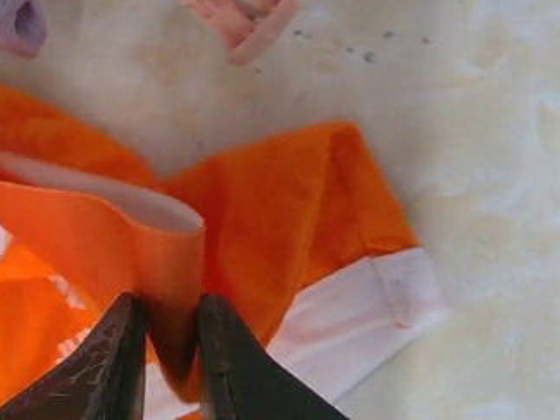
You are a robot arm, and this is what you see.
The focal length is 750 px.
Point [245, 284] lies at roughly 0.198 m from the camera.
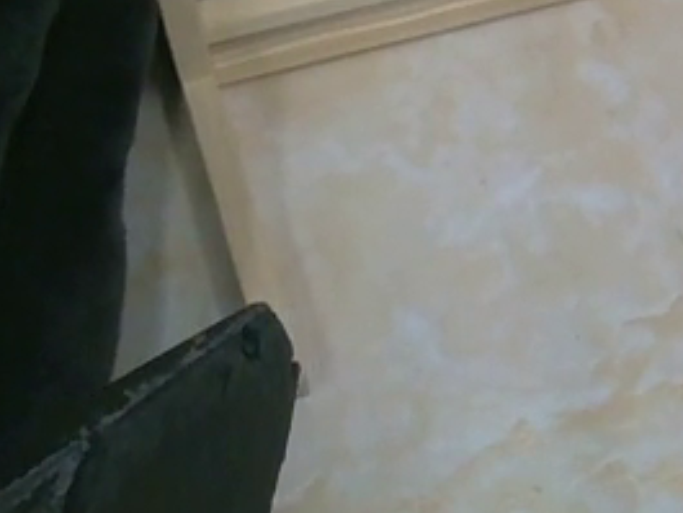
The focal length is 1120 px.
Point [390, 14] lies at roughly 0.451 m from the camera.
